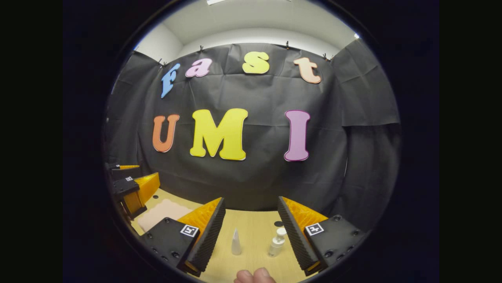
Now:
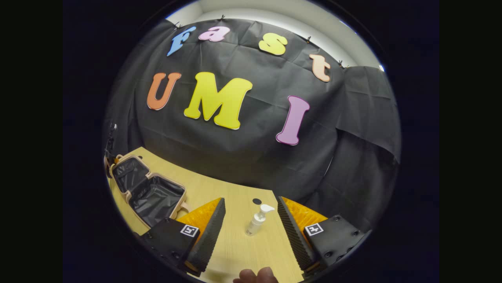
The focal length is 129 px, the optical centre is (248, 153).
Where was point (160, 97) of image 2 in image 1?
[165, 139]
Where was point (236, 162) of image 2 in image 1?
[252, 191]
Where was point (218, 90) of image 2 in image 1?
[216, 125]
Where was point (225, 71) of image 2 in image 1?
[218, 105]
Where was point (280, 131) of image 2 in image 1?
[287, 150]
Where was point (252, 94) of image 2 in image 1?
[250, 121]
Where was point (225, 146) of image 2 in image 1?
[237, 177]
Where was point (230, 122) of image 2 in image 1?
[236, 153]
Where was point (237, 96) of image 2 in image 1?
[236, 127]
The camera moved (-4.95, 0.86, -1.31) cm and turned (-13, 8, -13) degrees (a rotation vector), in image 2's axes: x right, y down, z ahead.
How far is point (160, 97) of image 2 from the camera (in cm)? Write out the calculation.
In image 1: (165, 139)
Lens distortion: too large to triangulate
Depth ≈ 64.6 cm
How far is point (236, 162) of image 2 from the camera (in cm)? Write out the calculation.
In image 1: (252, 191)
Lens distortion: too large to triangulate
Depth ≈ 80.4 cm
